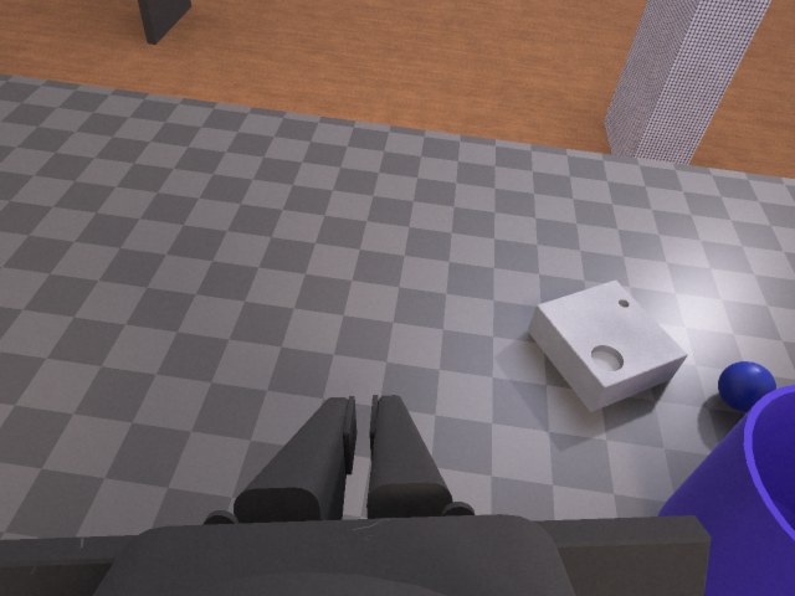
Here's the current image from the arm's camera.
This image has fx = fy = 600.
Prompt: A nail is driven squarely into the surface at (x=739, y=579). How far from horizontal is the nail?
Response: 0 deg

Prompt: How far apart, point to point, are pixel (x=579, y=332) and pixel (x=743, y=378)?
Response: 8.9 cm

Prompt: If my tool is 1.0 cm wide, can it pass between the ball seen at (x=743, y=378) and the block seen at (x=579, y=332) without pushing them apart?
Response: yes

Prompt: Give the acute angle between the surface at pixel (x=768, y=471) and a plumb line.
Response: 0 deg

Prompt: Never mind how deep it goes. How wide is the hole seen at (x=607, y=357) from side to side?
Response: 1.8 cm

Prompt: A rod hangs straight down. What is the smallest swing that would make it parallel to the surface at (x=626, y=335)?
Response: 90 deg

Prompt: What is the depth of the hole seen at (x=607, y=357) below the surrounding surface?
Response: 0.5 cm

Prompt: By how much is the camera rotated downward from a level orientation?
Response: 46 deg

